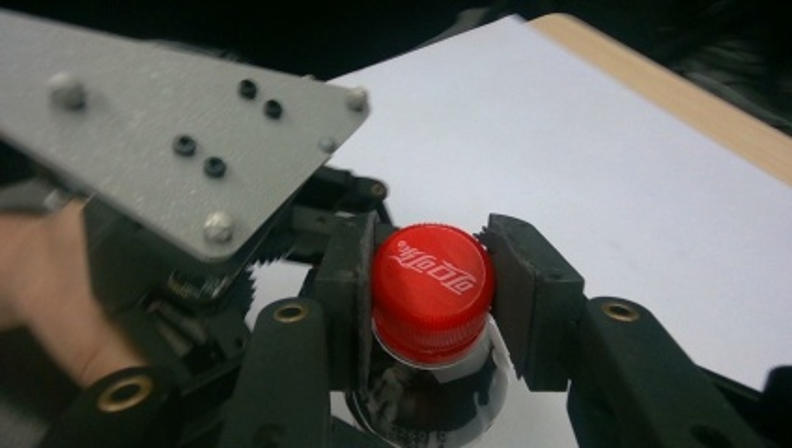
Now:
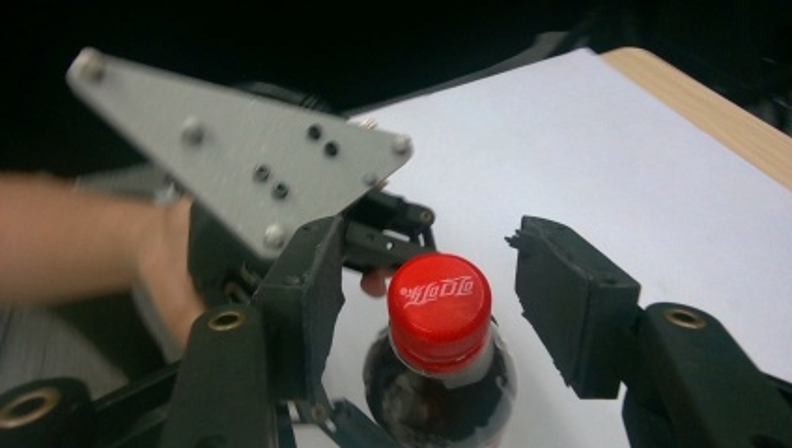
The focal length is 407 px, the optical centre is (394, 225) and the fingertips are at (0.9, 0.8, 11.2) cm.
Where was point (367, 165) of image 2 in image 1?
[321, 127]
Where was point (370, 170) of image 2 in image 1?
[326, 133]
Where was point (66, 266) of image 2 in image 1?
out of view
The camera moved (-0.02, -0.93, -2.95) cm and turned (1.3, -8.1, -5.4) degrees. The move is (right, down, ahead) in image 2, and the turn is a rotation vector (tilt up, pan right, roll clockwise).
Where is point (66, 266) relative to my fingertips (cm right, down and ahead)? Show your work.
In image 1: out of view, so can't triangulate
Estimated depth ≈ 25.5 cm
Right of the camera ≈ -20.8 cm
Down from the camera ≈ 2.6 cm
From the fingertips = (right, down, depth) − fingertips = (-20.8, 2.6, 25.5) − (0.9, 0.8, 11.2) = (-21.7, 1.8, 14.3) cm
Would closing now pinch that exact spot? no
